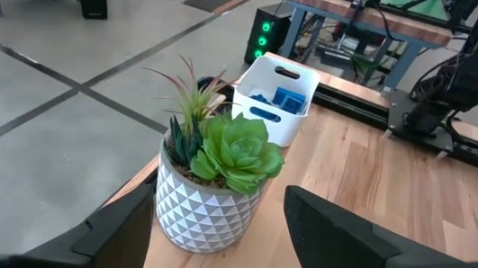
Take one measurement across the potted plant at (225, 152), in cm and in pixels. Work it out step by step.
True span ≈ 12.7 cm
Edge pixels: (160, 155), (279, 150)
Span in the image = √((279 − 160)² + (155 − 150)²) = 119 px
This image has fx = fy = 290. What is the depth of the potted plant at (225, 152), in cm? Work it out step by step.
Depth = focal length × true span / span in the image = 290 × 12.7 / 119 = 30.9 cm
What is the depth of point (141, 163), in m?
1.674
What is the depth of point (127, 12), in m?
3.379
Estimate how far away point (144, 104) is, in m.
2.101
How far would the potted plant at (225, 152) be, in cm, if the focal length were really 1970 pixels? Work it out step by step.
Depth = focal length × true span / span in the image = 1970 × 12.7 / 119 = 210.2 cm
